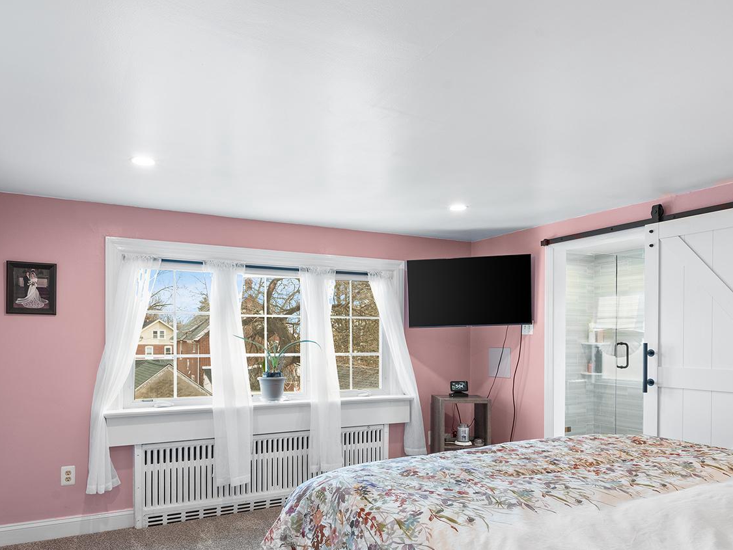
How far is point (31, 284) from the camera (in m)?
3.08
